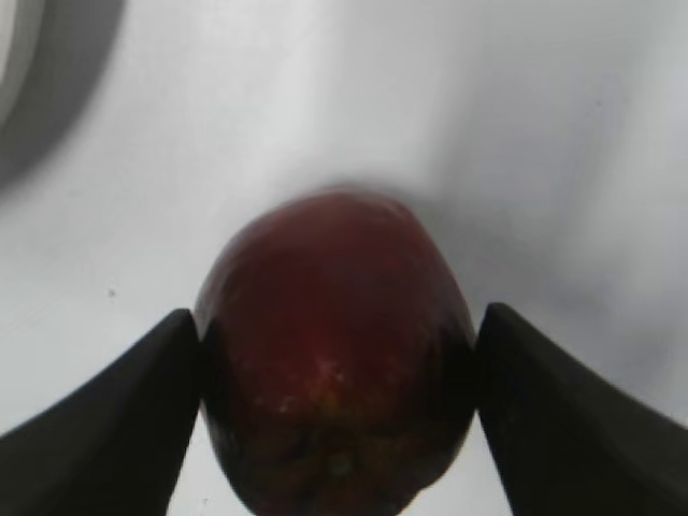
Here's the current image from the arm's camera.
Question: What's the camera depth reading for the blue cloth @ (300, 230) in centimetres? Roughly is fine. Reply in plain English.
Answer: I'd need a view that shows the blue cloth, and this one doesn't.

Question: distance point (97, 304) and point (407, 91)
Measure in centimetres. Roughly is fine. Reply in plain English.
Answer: Estimated: 13 cm.

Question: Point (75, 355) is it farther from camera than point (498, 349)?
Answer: yep

